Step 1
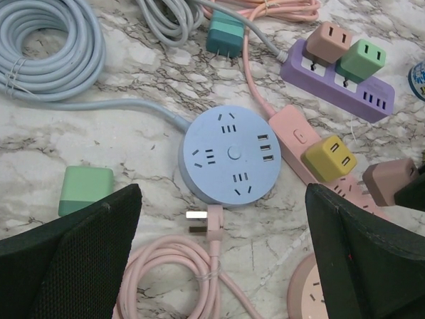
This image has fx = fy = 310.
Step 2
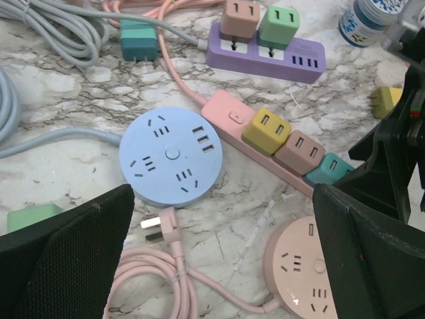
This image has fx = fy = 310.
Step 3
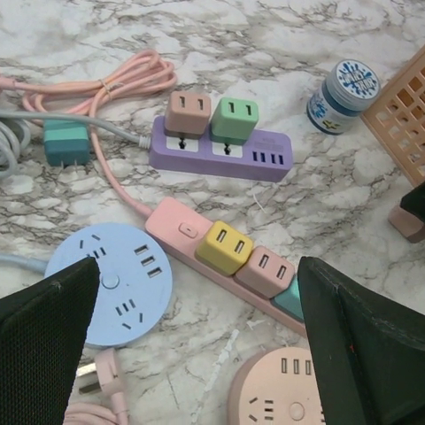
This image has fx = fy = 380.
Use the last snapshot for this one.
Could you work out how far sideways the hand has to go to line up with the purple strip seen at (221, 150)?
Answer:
Centering the tool tip on the purple strip seen at (221, 150) calls for a sideways translation of 0.014 m to the right.
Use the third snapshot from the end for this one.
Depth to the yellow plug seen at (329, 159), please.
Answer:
The yellow plug seen at (329, 159) sits 0.310 m from the camera.
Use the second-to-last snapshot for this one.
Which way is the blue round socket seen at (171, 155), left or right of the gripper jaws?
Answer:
To reach the blue round socket seen at (171, 155), the hand has to go left.
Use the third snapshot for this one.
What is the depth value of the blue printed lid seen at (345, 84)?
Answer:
The blue printed lid seen at (345, 84) is at a depth of 0.451 m.
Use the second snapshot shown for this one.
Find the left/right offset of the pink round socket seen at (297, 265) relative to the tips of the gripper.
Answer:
The left/right gap between the gripper fingers and the pink round socket seen at (297, 265) measures 0.069 m to the right.
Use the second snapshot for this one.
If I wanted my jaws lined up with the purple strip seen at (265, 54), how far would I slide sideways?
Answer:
I need to move sideways to line up with the purple strip seen at (265, 54), and the move is 0.044 m to the right.
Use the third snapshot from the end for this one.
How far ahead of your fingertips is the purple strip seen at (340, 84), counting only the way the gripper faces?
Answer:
Along where the gripper points, the separation between its tips and the purple strip seen at (340, 84) is 0.237 m.
